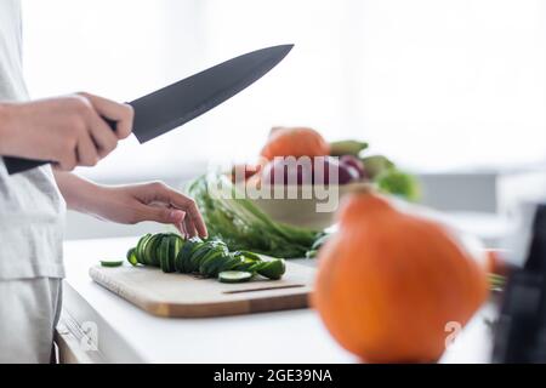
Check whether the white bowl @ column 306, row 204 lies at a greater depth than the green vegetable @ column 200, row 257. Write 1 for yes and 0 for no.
1
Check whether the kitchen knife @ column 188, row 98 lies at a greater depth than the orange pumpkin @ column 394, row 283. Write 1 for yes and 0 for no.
1
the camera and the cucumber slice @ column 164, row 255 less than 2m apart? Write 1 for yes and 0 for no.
1
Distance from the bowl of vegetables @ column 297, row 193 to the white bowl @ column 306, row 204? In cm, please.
2.4cm
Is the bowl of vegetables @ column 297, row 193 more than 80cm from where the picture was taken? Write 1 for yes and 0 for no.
1
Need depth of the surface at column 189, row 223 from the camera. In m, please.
1.418m
